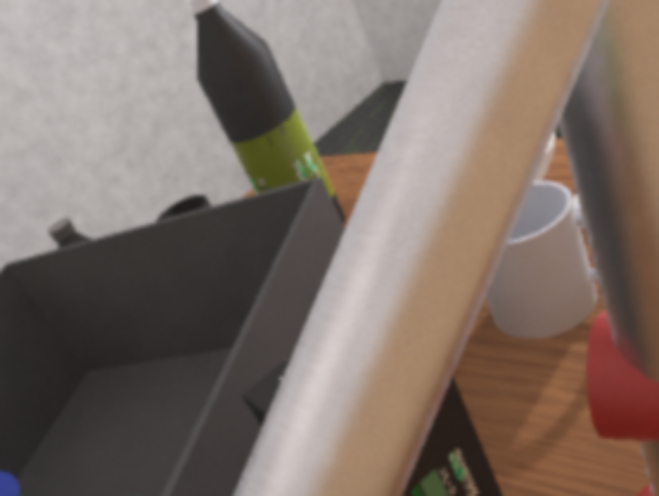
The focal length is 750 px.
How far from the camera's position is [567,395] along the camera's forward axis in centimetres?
58.1

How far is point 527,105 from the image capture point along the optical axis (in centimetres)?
22.9

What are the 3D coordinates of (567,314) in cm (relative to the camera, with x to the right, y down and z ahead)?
(19.2, 5.6, 63.3)

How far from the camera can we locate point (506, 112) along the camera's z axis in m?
0.227

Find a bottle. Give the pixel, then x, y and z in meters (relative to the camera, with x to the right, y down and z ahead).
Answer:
(252, 100), at (-0.086, -0.158, 0.840)

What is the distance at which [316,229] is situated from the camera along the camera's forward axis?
0.636 meters

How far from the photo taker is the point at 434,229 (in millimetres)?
221

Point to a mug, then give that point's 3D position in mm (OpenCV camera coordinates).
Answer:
(544, 269), at (165, 19, 609)

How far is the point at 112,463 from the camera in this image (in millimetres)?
722

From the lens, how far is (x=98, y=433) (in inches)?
30.60

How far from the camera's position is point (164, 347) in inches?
32.98
